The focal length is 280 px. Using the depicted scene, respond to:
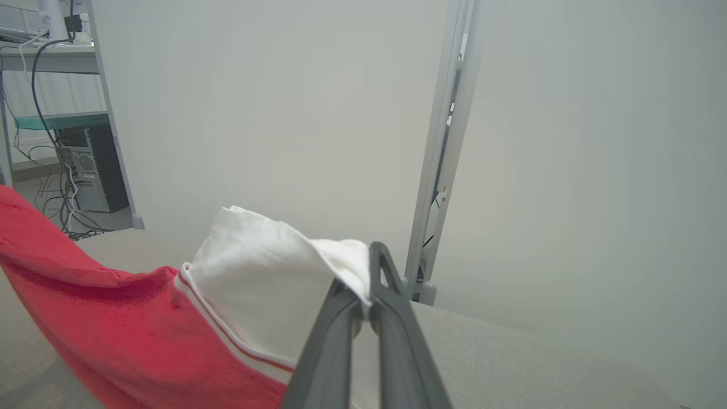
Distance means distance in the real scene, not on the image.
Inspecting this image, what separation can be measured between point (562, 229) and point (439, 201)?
26.2 centimetres

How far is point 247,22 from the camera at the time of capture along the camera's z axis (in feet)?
2.137

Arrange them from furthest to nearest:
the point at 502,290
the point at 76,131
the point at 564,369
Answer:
the point at 76,131 > the point at 502,290 > the point at 564,369

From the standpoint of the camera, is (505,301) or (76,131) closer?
(505,301)

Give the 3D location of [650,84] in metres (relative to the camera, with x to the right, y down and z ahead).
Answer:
(0.502, -0.248, 0.460)

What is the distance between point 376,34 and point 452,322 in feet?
1.917

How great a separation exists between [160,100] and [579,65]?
1025 mm

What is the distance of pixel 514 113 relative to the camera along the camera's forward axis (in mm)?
549

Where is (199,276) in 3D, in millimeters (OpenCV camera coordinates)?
(-79, 24, 135)

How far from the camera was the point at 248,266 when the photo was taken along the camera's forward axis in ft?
0.385

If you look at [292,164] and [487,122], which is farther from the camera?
[292,164]

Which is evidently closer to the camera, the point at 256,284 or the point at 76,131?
the point at 256,284

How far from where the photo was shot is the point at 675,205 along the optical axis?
19.68 inches

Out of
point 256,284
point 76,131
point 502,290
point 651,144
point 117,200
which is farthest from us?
point 117,200

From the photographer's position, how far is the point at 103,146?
1.233m

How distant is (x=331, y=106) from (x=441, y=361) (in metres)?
0.577

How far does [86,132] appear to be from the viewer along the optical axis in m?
1.147

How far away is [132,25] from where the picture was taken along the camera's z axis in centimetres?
73.5

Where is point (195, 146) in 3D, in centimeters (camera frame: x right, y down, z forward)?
(-49.0, -23.5, 81.3)

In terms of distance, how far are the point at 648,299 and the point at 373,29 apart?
2.683 feet

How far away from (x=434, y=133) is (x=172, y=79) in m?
0.727

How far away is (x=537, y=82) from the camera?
0.520 metres

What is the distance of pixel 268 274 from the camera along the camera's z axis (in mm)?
116
